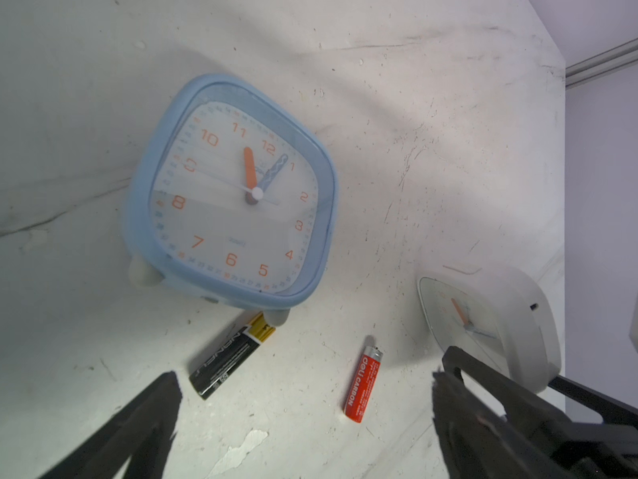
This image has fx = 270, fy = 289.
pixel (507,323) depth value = 18 cm
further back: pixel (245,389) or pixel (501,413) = pixel (501,413)
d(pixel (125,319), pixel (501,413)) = 39 cm
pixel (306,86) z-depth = 19 cm
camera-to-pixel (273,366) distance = 17 cm
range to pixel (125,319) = 12 cm
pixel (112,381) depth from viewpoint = 12 cm
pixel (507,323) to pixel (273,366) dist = 15 cm
